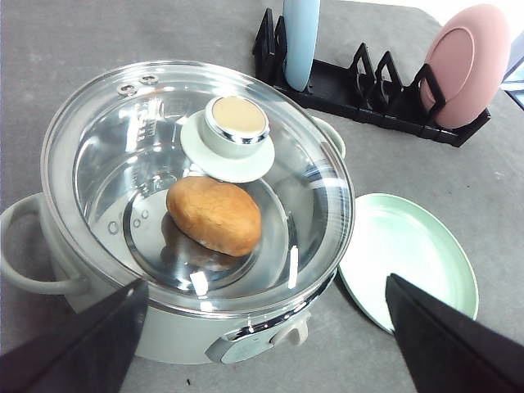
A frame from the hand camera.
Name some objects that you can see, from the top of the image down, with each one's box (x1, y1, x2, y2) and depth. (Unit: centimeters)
- pink plate: [421, 4, 511, 129], 57.9 cm
- black dish rack: [252, 8, 490, 147], 64.9 cm
- glass pot lid: [42, 61, 354, 318], 33.3 cm
- brown bread roll: [166, 177, 261, 256], 32.2 cm
- light green plate: [339, 194, 478, 332], 52.6 cm

